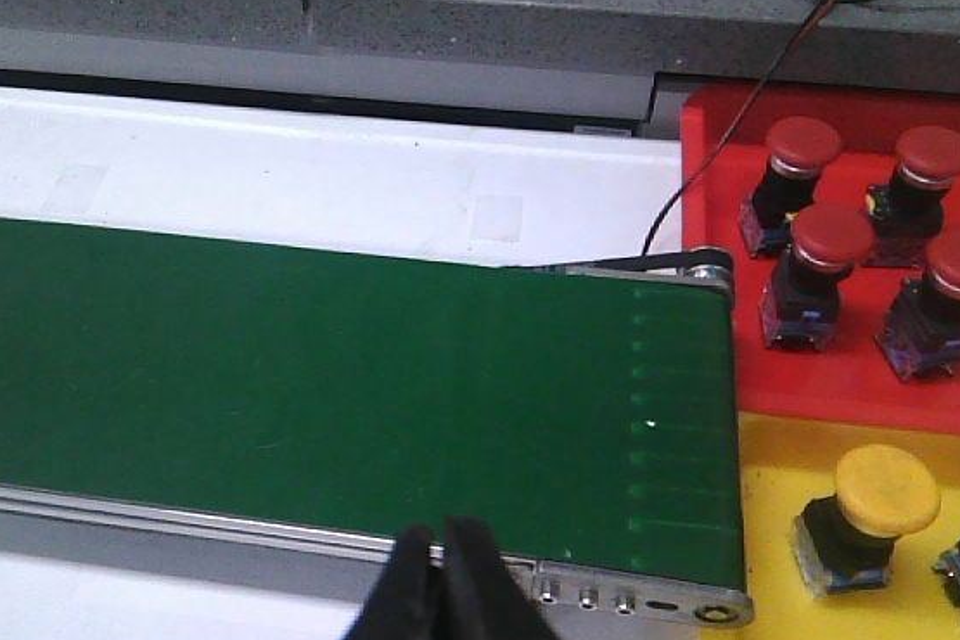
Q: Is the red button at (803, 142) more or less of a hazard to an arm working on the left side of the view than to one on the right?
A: less
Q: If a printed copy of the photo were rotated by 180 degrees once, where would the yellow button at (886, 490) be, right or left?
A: left
